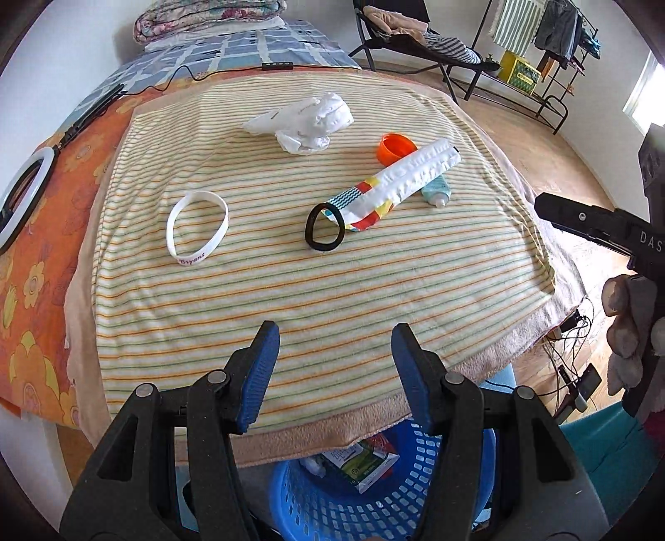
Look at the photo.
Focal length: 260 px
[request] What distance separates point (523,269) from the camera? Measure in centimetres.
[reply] I'd say 25.2 cm.
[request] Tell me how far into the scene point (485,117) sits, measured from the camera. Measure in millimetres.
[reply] Roughly 1265 mm from the viewpoint.
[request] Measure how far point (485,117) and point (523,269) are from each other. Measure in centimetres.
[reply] ~158.8 cm
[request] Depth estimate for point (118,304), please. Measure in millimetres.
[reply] Its depth is about 158 mm.
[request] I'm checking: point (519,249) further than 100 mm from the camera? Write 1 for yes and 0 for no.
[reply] 1
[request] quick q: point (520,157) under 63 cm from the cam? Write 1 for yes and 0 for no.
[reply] 0
